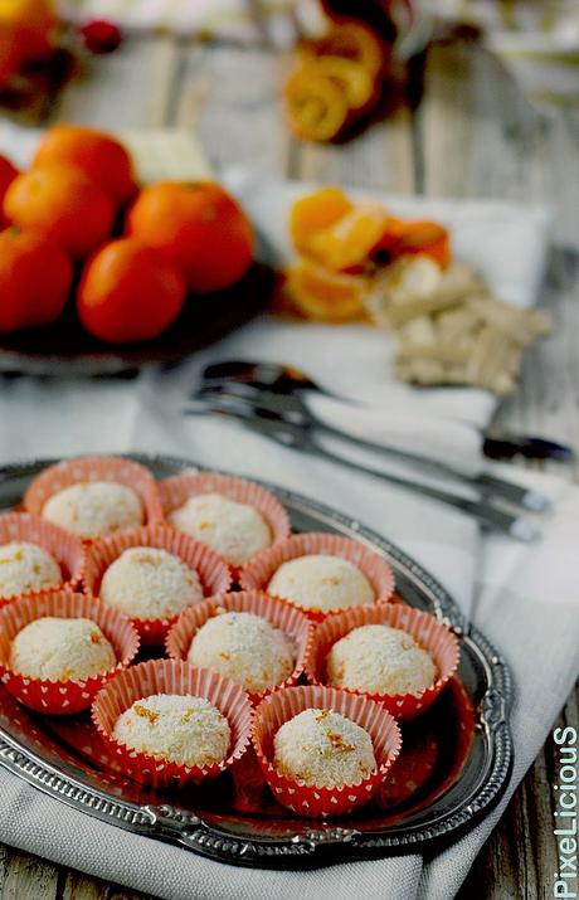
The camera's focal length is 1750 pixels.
(1) How far into the scene is the fork at (321, 452), counting from the camera?
Solution: Roughly 26.8 in
(2) Pick the nearer of the coconut truffle ball at (175, 729) and the clementine at (195, 230).
Solution: The coconut truffle ball
(3) I need to know if the red paper cupcake liner at (180, 686) is closer than 40 in to the camera. True or false?
Solution: True
(4) I want to know how far the red paper cupcake liner at (180, 686) is from the fork at (321, 452).
Solution: Roughly 6.1 in
